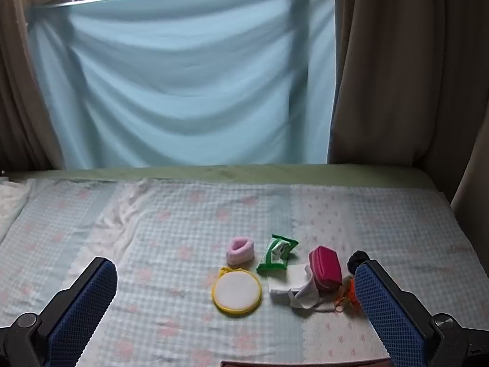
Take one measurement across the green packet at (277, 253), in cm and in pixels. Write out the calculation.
Actual size ≈ 8.7 cm
Edge pixels: (270, 270), (286, 237)
Size in pixels = √((286 − 270)² + (270 − 237)²) = 37 px
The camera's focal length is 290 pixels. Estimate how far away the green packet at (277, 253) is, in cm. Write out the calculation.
Depth = focal length × actual size ÷ size in pixels = 290 × 8.7 ÷ 37 = 68.2 cm
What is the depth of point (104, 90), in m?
1.050
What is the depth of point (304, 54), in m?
0.940
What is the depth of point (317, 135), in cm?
113.0
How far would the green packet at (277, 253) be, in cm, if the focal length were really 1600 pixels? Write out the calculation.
Depth = focal length × actual size ÷ size in pixels = 1600 × 8.7 ÷ 37 = 376.2 cm
